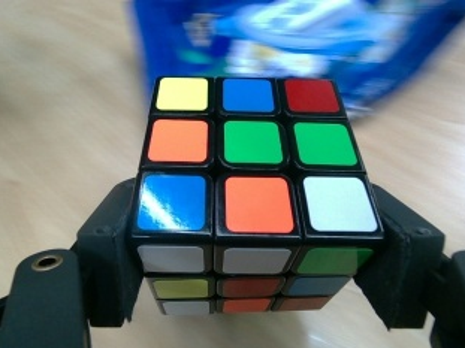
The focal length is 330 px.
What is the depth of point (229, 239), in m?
0.06
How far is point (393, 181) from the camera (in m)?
0.17
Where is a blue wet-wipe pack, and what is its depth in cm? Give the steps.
Pixel: (362, 42)
Edges: (144, 58), (428, 58)
Size in pixels = 428 - 144 = 284 px
Real size ~ 17.8 cm
Depth = focal length * real size / size in pixels = 330 * 17.8 / 284 = 20.7 cm
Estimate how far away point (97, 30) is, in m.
0.27
